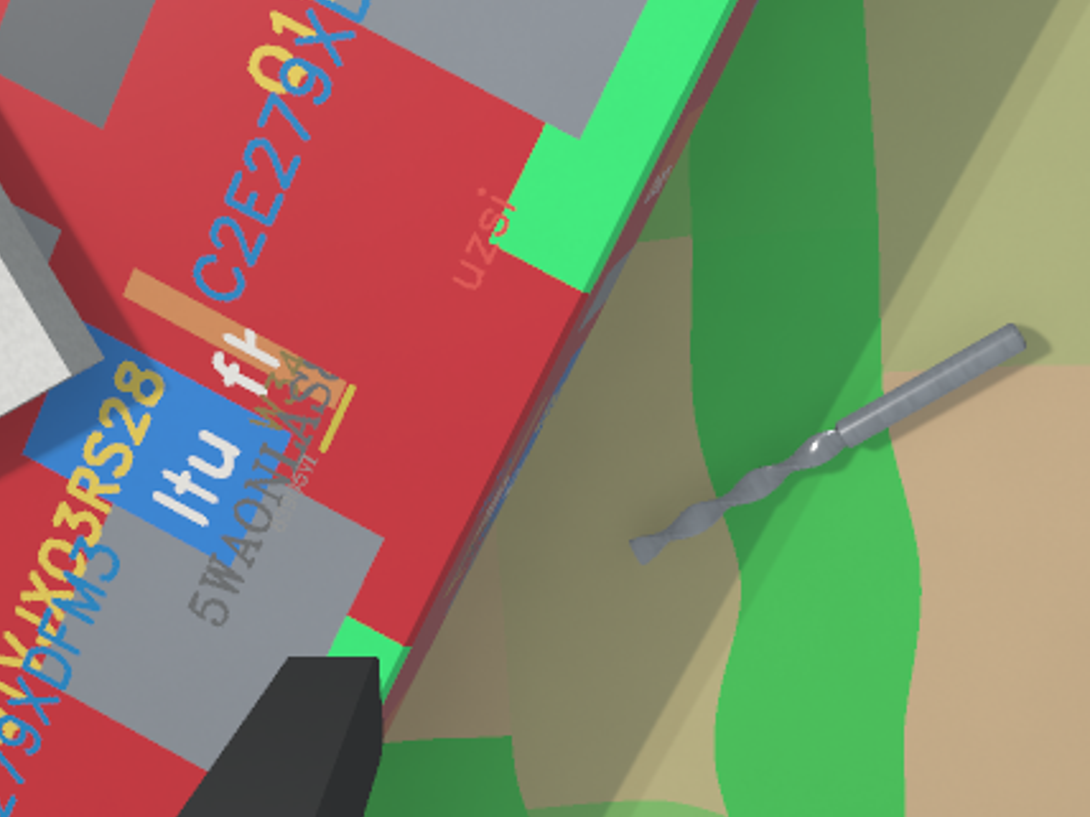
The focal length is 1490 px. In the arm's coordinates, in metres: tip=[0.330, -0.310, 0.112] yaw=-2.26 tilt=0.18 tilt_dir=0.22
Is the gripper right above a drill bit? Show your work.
Drill bit: pixel (844, 436)
Spot straight below the gripper: (847, 401)
Error right in the image: about 0.000 m
Error up in the image: about -0.003 m
Image right, in the arm's axes = (cos(yaw), sin(yaw)) = (cos(-2.26), sin(-2.26)) = (-0.636, -0.772)
Image up, in the arm's axes = (-sin(yaw), cos(yaw)) = (0.772, -0.636)
Move = error right * image right + error up * image up = 0.000 * (-0.636, -0.772) + (-0.003) * (0.772, -0.636) = (-0.002, 0.002) m
New position = tip + move = (0.330, -0.310) + (-0.002, 0.002) = (0.328, -0.308) m
Length of the move = sqrt((-0.002)^2 + 0.002^2) = 0.003 m
Lined up (within 0.02 m)? 0.003 < 0.02, so yes
